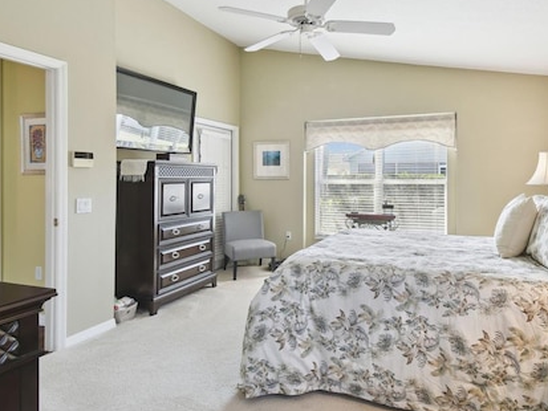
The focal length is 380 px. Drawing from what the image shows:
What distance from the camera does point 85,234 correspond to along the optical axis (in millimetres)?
3268

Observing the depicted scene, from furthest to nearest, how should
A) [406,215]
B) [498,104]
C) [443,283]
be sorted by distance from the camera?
1. [406,215]
2. [498,104]
3. [443,283]

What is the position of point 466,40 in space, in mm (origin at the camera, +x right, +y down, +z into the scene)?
(1836, -1579, 3243)

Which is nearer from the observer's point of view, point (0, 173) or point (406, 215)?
point (0, 173)

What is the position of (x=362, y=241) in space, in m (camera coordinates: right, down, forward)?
(0.68, 0.27, 2.79)

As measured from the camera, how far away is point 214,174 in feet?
14.8

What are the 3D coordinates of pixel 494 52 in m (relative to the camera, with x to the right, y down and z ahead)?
(2.21, -1.54, 3.38)

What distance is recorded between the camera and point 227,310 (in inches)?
148

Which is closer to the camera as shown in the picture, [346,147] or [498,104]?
[498,104]

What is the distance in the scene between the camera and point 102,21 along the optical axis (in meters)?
3.27

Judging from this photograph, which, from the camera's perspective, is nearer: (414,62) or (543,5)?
(543,5)

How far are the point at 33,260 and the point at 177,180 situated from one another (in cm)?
138

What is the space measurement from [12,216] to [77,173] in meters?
1.14

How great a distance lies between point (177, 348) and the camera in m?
3.00

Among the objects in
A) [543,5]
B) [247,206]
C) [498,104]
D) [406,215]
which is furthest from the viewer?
[247,206]

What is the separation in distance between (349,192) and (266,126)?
1.57 metres

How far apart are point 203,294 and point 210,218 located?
0.84 metres

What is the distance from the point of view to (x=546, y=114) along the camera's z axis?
379cm

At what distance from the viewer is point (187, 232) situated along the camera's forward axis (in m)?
4.12

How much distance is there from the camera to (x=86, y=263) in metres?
3.29

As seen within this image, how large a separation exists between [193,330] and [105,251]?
3.27ft

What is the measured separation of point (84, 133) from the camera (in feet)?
10.5

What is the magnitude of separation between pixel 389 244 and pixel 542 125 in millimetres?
2769
